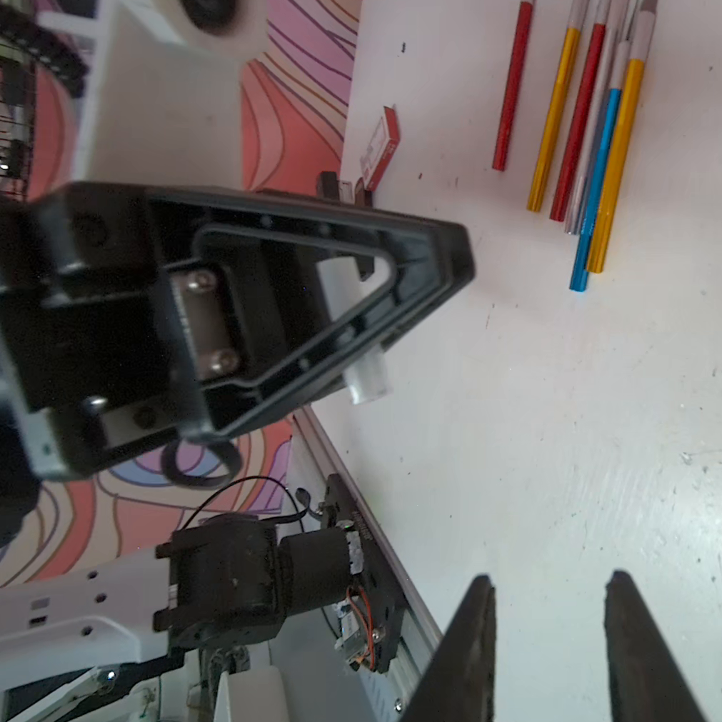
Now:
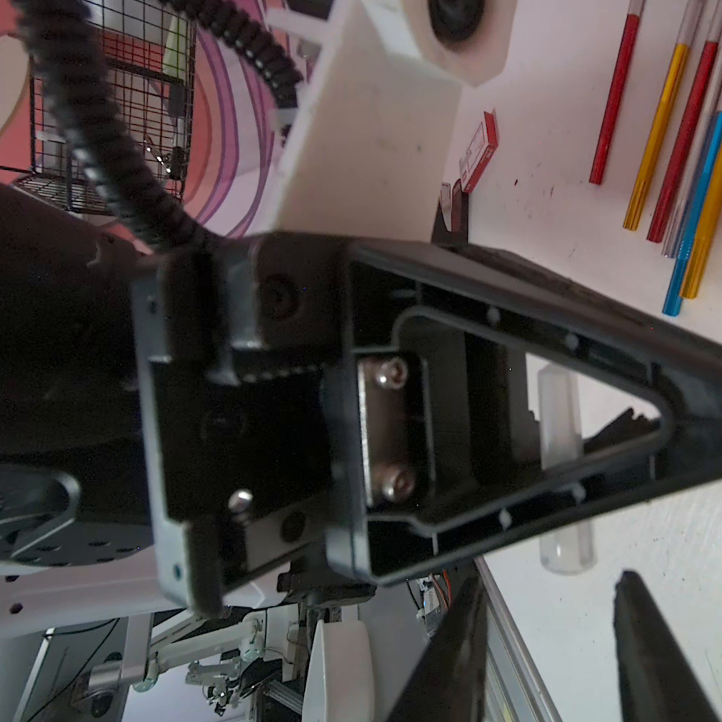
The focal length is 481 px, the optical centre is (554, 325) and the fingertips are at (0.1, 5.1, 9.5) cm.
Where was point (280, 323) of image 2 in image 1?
[96, 249]
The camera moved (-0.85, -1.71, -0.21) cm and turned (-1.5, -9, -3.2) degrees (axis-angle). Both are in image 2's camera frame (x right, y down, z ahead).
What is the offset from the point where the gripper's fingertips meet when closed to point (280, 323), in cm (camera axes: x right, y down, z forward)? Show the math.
In image 1: (96, 249)
Lens distortion: small
Corrected for the turn = (96, 249) rotated by (1.5, 9, 3.2) degrees = (225, 225)
Parallax in y = 225 - 323 = -98 px
Pixels from centre = 225 - 325 = -100 px
Depth = (focal length × move down - pixels from centre × move ahead) / parallax = (481 × (-1.71) - (-100) × (-0.21)) / (-98) = (-822.51 - 21) / (-98) = -843.51 / (-98) = 8.6 cm
Right of the camera = (x - centre x) × depth / focal length = (280 - 554) × 8.6 / 481 = -4.9 cm
Down from the camera = (y - centre y) × depth / focal length = (323 - 325) × 8.6 / 481 = 0.0 cm
Offset = (right, down, depth) - fingertips = (-4.9, 0.0, 8.6) - (0.1, 5.1, 9.5) = (-5.0, -5.1, -0.9) cm
Would closing now pinch that exact spot? no
